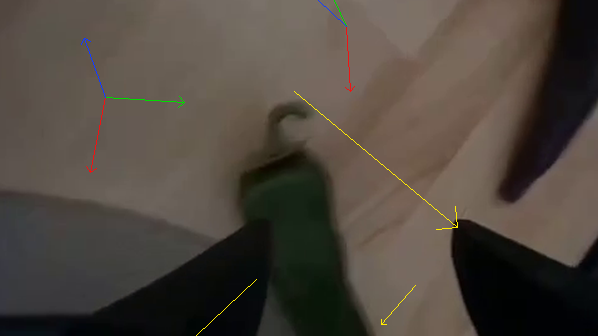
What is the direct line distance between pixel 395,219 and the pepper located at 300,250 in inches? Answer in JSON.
{"value_in": 2.6}
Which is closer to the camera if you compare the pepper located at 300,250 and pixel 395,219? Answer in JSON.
{"value": "pepper located at 300,250"}
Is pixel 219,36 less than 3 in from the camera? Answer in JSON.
{"value": false}
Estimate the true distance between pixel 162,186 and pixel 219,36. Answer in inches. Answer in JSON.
{"value_in": 2.2}
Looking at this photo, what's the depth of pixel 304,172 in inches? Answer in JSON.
{"value_in": 5.4}
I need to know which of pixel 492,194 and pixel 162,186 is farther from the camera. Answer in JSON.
{"value": "pixel 492,194"}
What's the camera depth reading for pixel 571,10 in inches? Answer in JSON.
{"value_in": 7.2}
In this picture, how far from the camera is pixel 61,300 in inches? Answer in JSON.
{"value_in": 5.9}
